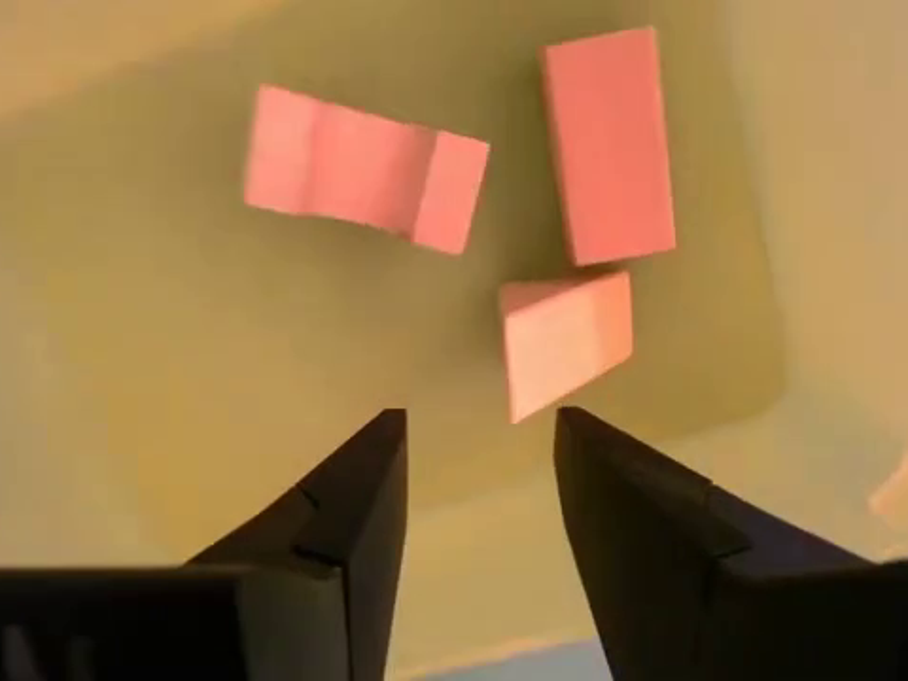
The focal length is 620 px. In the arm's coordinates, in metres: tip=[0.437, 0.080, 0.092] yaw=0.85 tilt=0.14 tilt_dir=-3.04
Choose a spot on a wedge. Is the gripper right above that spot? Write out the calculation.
Wedge: pixel (566, 341)
Going straight down, the gripper lands at: (501, 350)
Offset right in the image ~ 0.018 m
Offset up in the image ~ -0.001 m
Image right, in the arm's axes = (cos(yaw), sin(yaw)) = (cos(0.85), sin(0.85)) = (0.660, 0.751)
Image up, in the arm's axes = (-sin(yaw), cos(yaw)) = (-0.751, 0.660)
Move = offset right * image right + offset up * image up = 0.018 * (0.660, 0.751) + (-0.001) * (-0.751, 0.660) = (0.013, 0.013) m
New position = tip + move = (0.437, 0.080) + (0.013, 0.013) = (0.450, 0.093) m
Distance to move = sqrt(0.013**2 + 0.013**2) = 0.018 m
Lined up (within 0.02 m)? 0.018 < 0.02, so yes
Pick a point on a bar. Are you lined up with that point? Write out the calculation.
Bar: pixel (610, 144)
Going straight down, the gripper lands at: (501, 350)
Offset right in the image ~ 0.029 m
Offset up in the image ~ 0.053 m
Image right, in the arm's axes = (cos(yaw), sin(yaw)) = (cos(0.85), sin(0.85)) = (0.660, 0.751)
Image up, in the arm's axes = (-sin(yaw), cos(yaw)) = (-0.751, 0.660)
Move = offset right * image right + offset up * image up = 0.029 * (0.660, 0.751) + 0.053 * (-0.751, 0.660) = (-0.021, 0.057) m
New position = tip + move = (0.437, 0.080) + (-0.021, 0.057) = (0.416, 0.137) m
Distance to move = sqrt((-0.021)**2 + 0.057**2) = 0.061 m
Lined up (within 0.02 m)? 0.061 >= 0.02, so no
